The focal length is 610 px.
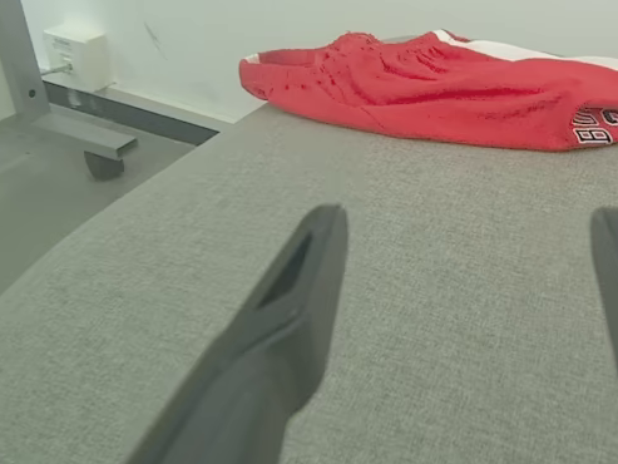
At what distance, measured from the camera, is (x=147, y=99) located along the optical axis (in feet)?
3.506

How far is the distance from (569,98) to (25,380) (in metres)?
0.309

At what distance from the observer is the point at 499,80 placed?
0.368m

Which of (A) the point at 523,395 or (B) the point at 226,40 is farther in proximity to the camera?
(B) the point at 226,40

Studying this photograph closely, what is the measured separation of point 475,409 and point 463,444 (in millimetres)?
15

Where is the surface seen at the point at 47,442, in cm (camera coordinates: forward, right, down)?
(25.3, -9.5, 7.8)

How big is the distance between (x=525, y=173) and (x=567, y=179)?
2.4 centimetres

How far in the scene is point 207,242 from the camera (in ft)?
1.061

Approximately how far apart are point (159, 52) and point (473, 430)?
90.7 centimetres

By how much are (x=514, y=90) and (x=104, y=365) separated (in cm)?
26.9

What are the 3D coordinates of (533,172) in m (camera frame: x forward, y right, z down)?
(0.334, 0.129, -0.035)

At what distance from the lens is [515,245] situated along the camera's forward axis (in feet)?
0.949

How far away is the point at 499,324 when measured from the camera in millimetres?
255

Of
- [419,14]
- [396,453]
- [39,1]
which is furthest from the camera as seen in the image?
[39,1]

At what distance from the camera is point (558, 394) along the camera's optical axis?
0.744 ft

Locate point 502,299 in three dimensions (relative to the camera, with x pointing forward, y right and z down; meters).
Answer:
(0.265, 0.087, 0.031)

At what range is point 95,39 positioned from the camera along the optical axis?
1037mm

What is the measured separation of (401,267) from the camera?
0.945 feet

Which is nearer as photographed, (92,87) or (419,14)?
(419,14)

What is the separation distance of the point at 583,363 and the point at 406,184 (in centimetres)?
14.4

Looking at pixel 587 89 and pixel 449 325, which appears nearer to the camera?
pixel 449 325

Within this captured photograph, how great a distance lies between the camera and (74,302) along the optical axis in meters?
0.308

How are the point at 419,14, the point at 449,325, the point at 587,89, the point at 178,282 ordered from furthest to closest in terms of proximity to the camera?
the point at 419,14, the point at 587,89, the point at 178,282, the point at 449,325
